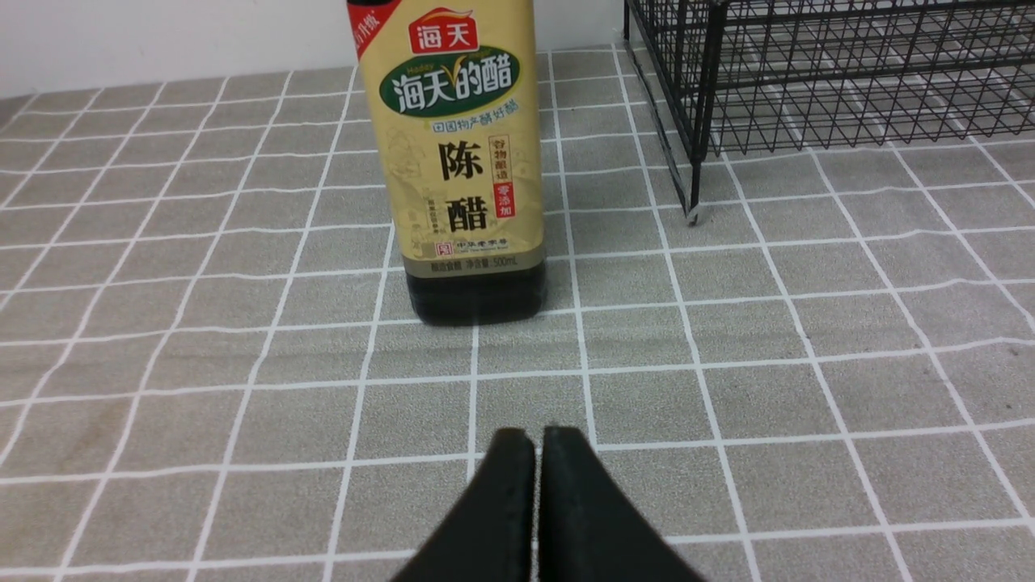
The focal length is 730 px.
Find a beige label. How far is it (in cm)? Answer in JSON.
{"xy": [447, 53], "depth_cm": 25.1}
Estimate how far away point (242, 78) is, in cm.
55.7
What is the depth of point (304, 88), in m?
0.54
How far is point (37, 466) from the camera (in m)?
0.29
